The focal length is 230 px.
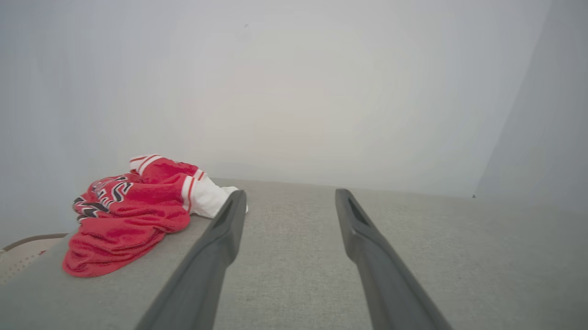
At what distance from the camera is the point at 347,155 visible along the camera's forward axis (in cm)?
68.8

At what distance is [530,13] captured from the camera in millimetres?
533

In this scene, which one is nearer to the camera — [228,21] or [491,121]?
[228,21]

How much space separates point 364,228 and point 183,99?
68.1 centimetres

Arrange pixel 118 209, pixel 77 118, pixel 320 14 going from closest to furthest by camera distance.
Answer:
pixel 118 209
pixel 320 14
pixel 77 118

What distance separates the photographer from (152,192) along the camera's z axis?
0.324 metres

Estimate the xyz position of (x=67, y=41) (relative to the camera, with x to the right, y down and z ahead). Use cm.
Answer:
(-60.9, -36.1, 56.4)

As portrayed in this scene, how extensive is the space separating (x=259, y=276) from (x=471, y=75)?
736 mm

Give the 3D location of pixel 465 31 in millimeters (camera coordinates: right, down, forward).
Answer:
(440, -371, 555)

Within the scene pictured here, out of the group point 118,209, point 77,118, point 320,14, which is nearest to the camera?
point 118,209

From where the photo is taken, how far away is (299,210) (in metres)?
0.397

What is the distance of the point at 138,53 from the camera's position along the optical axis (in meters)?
0.578

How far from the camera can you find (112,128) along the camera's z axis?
658mm

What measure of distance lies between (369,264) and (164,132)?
28.95 inches

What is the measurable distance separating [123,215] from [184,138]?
1.356 ft

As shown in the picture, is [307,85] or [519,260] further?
[307,85]

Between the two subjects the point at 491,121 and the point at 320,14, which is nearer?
the point at 320,14

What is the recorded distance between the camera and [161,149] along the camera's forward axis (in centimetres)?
68.1

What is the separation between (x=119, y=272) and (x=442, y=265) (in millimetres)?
412

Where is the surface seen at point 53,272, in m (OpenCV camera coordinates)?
(-0.299, 0.122, 0.263)

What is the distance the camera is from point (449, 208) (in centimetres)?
44.0

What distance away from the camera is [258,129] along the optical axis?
655 millimetres

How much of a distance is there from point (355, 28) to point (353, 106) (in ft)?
0.627
